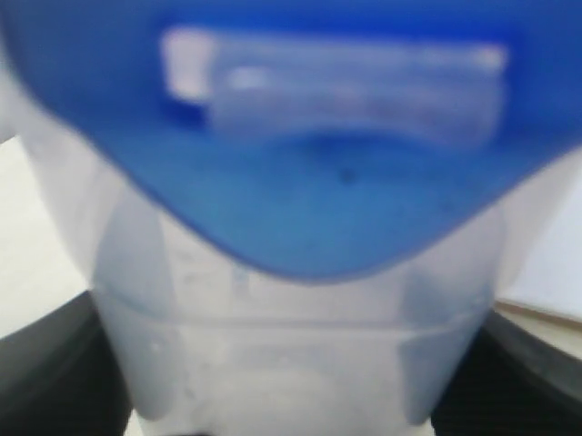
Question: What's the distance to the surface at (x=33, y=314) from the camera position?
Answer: 9.2 in

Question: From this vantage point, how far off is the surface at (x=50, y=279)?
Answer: 10.1 in

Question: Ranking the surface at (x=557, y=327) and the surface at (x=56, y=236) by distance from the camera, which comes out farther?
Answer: the surface at (x=56, y=236)

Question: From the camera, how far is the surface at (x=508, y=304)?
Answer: 9.2 in

